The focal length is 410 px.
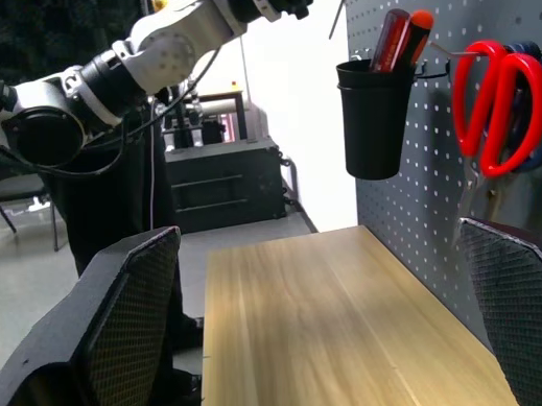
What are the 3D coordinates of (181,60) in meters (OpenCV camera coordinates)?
(-0.078, -0.125, 0.365)

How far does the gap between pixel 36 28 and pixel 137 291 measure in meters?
0.811

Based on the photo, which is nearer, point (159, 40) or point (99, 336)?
point (99, 336)

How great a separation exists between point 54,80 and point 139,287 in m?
0.384

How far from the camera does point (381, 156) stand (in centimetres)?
43.3

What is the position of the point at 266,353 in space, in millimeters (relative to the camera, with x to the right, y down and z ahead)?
(-4, 163, 444)

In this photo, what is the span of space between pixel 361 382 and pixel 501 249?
342 millimetres

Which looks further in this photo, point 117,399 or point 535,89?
point 535,89

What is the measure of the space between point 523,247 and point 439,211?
0.430 meters

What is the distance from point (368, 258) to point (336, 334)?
19.1 cm

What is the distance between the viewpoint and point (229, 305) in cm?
55.1

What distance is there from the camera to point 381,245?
2.151ft

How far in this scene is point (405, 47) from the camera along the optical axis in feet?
1.183

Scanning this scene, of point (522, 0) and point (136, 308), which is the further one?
point (522, 0)

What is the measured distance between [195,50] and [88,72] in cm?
10.2

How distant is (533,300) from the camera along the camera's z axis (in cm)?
7.2

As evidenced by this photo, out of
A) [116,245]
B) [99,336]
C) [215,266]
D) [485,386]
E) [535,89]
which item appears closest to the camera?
[99,336]

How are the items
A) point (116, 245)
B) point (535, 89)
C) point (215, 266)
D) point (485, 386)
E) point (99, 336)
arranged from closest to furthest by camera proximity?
1. point (99, 336)
2. point (116, 245)
3. point (535, 89)
4. point (485, 386)
5. point (215, 266)

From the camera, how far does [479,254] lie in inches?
3.61

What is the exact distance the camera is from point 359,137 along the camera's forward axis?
42.8 cm

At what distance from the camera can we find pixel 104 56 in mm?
376

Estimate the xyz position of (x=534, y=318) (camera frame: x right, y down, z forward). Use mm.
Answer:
(47, 21, 72)

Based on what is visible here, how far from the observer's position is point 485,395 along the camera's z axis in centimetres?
34.6
